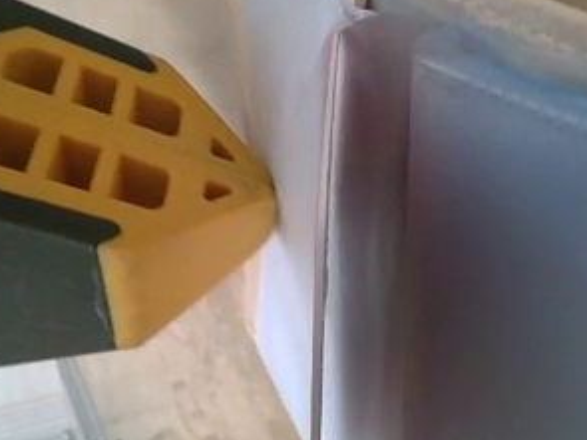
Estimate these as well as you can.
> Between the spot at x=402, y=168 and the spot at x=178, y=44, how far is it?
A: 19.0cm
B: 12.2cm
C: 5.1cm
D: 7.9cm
B
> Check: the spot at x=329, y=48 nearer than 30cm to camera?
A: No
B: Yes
B
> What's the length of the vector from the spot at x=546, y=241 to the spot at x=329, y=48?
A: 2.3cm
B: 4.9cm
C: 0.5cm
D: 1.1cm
B
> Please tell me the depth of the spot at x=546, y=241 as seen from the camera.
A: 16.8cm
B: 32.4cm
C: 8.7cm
C
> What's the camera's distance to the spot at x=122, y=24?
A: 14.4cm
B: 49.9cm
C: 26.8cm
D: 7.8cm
C
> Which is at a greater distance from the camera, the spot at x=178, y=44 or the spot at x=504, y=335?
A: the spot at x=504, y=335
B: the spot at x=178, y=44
B
